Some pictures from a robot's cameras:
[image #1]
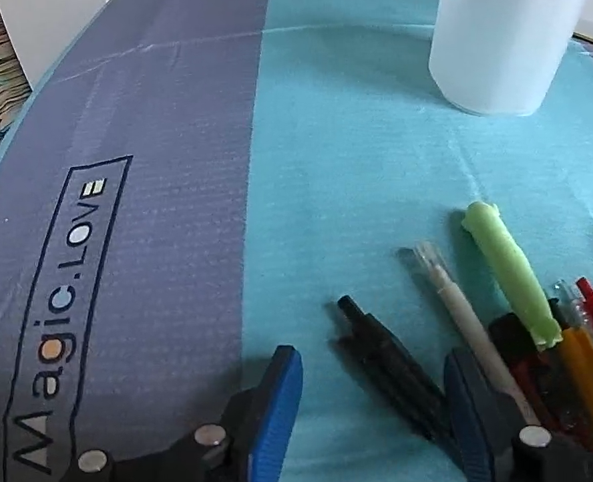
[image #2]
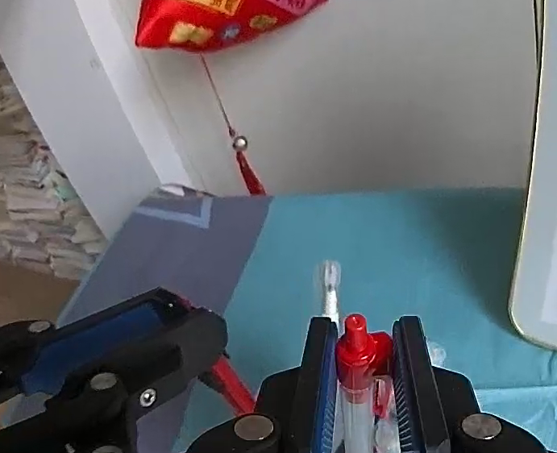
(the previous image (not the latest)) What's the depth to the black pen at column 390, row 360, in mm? 124 mm
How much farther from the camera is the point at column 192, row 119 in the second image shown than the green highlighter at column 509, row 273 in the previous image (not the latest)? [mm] 588 mm
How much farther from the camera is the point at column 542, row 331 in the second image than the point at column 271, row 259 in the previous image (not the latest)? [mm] 106 mm
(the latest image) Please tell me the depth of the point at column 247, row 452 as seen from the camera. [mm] 74 mm
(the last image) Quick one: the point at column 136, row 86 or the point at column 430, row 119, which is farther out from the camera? the point at column 136, row 86
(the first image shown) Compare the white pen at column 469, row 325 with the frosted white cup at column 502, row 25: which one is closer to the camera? the white pen
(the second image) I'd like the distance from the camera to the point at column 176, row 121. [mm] 728 mm
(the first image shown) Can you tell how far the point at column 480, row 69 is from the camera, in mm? 175 mm
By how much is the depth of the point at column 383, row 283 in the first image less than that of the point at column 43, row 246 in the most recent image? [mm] 1153 mm
